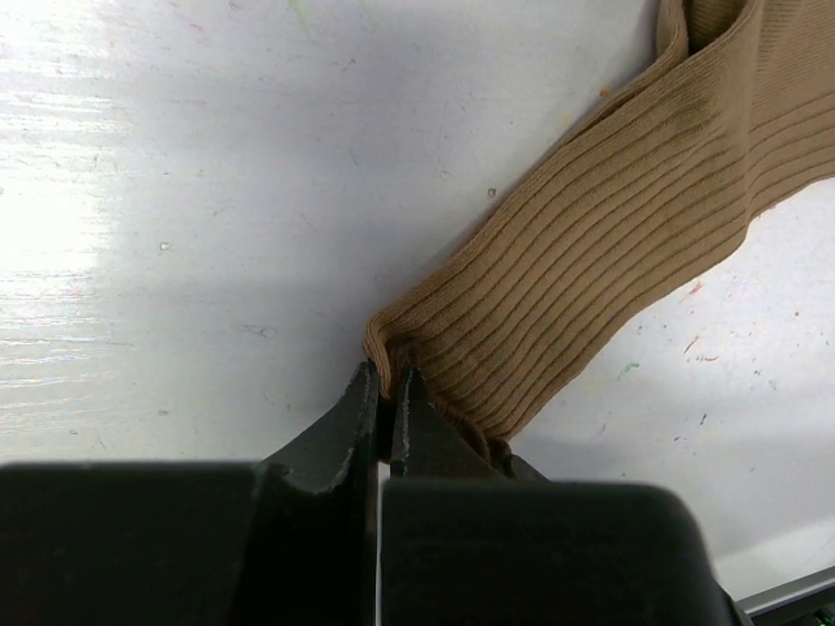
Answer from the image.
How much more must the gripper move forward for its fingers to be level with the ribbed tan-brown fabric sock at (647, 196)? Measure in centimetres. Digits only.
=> 5.5
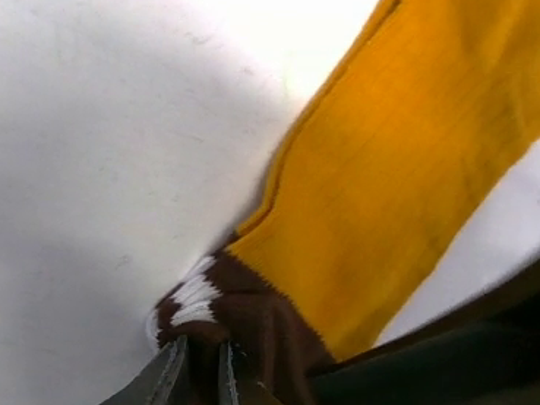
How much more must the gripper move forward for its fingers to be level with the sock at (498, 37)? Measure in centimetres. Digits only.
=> 9.7
